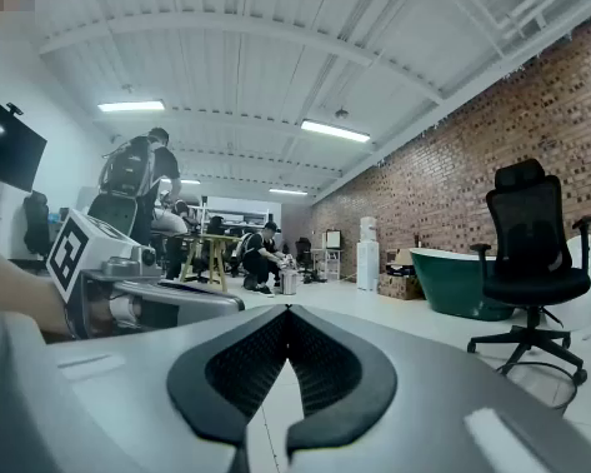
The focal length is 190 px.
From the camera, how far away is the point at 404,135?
2743 mm

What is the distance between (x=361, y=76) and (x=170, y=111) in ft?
10.44

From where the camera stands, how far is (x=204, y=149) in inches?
156.14

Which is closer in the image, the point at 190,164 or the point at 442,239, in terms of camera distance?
the point at 442,239

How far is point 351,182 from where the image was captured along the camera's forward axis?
4.42m

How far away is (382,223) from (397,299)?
4.950 feet

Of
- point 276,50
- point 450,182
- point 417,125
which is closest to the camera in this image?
point 276,50

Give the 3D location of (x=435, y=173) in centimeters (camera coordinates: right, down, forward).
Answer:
(199.9, -85.6, 224.9)

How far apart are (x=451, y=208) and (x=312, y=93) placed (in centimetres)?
252.5

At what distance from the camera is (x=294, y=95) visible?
7.930ft

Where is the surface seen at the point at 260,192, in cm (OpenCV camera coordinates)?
(-111.9, -141.2, 584.8)

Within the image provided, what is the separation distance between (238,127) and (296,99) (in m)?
1.17

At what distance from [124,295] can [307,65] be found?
2.84m

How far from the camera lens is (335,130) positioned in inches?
102.80

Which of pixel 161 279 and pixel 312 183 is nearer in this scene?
pixel 161 279

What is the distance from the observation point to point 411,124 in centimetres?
259.6

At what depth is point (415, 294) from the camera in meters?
2.29

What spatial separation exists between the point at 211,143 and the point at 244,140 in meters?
0.79

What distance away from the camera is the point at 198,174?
5329 mm

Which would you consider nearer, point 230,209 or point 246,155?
point 246,155

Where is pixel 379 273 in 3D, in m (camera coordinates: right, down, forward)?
(1.509, 0.681, 3.266)

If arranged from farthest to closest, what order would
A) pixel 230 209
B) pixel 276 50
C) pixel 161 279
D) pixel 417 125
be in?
1. pixel 230 209
2. pixel 417 125
3. pixel 276 50
4. pixel 161 279

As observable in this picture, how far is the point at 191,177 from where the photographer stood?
17.227 ft
